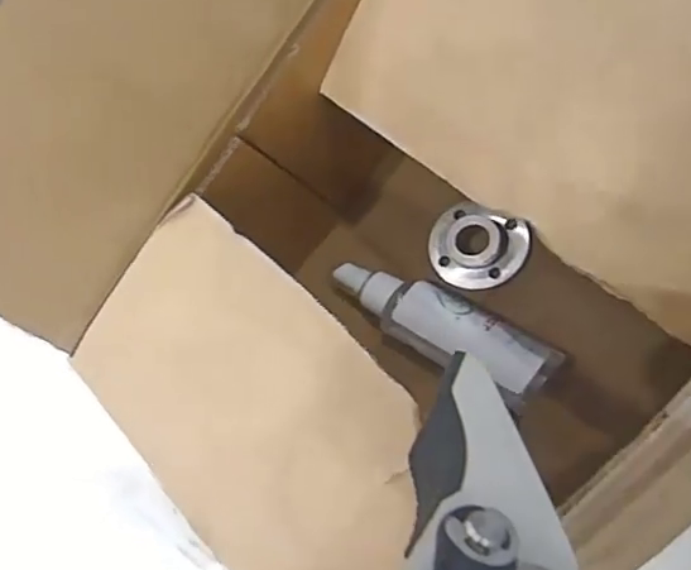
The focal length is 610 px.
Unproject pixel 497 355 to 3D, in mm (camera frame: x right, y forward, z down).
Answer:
(81, 373, 40)

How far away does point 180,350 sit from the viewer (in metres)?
0.292

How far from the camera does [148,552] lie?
0.453 m

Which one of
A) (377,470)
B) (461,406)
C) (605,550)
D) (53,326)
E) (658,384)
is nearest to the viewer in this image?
(461,406)

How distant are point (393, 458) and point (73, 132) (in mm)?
211

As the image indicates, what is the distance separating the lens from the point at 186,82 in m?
0.296

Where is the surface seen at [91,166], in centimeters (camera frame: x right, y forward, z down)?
(-12.5, 29.1, -6.2)

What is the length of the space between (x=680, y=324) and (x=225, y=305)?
0.185 m

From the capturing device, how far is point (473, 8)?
300mm

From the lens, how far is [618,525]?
217mm

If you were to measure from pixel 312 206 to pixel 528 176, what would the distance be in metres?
0.149

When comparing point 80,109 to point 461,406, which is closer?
point 461,406

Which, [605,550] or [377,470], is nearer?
[605,550]

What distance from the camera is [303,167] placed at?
376 mm

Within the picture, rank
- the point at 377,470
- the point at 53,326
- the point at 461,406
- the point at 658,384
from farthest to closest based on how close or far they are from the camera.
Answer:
the point at 658,384 > the point at 53,326 > the point at 377,470 > the point at 461,406

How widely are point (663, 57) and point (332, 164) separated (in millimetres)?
180

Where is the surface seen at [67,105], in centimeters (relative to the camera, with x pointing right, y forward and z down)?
(-13.1, 27.7, -9.0)

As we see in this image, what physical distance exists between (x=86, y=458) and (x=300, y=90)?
13.88 inches

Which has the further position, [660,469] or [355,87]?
[355,87]

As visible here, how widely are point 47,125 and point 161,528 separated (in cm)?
32.7

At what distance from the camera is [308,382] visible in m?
0.270

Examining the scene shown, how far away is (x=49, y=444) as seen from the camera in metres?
0.497

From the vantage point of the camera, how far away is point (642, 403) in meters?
0.381
